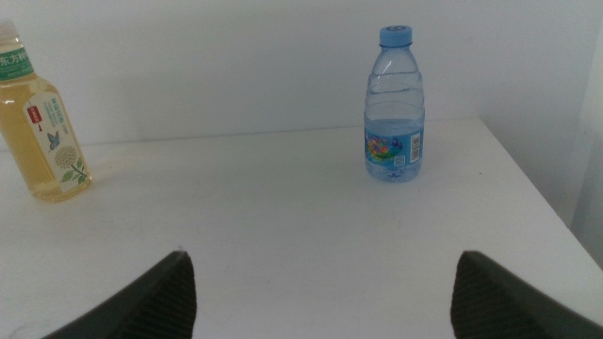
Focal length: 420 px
How far is the spot at (361, 216) from the spot at (60, 236)?
(A) 105.5 cm (B) 57.8 cm (C) 192.8 cm (D) 31.6 cm

(D) 31.6 cm

The spot at (361, 216): how much farther than the spot at (99, 299)?
(A) 2.4 cm (B) 7.4 cm (C) 1.3 cm (D) 4.2 cm

(B) 7.4 cm

How far does the camera sit from the spot at (60, 236)?
(A) 28.0 cm (B) 45.2 cm

(B) 45.2 cm

What's the distance from my viewpoint to the spot at (103, 104)?
(A) 63.7 cm (B) 136.9 cm

(A) 63.7 cm

Range to the spot at (330, 227)?
(A) 42.3 cm (B) 90.7 cm (C) 19.7 cm (D) 9.2 cm

(A) 42.3 cm

